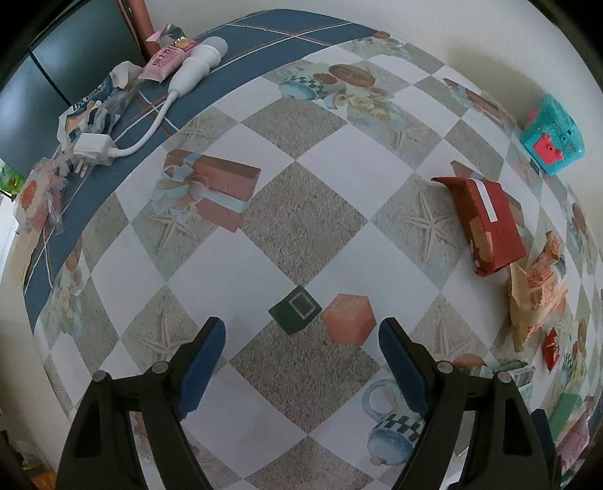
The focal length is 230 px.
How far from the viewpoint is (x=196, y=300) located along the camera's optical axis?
0.130m

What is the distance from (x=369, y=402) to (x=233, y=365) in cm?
8.3

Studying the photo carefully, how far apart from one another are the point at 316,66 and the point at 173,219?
0.697 feet

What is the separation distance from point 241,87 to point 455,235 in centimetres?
23.0

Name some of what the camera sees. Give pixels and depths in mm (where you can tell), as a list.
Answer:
- candy [551, 349]
- beige packet [535, 298]
- dark red packet [486, 222]: 113 mm

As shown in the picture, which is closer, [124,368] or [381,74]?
[124,368]

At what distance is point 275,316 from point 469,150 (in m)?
0.220

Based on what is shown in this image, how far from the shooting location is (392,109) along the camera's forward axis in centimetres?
16.7

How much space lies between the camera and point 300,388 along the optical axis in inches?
4.60

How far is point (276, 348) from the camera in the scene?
4.83 inches

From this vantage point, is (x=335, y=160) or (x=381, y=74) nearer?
(x=335, y=160)

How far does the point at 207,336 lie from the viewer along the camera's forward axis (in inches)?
3.64

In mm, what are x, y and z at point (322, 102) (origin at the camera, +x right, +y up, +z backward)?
(19, 136, -168)

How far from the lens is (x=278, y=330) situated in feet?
0.411

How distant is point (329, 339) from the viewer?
123mm

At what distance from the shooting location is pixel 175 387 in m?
0.062

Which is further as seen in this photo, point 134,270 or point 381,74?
point 381,74

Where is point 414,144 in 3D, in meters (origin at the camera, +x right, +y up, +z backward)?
(0.093, 0.094, -0.156)
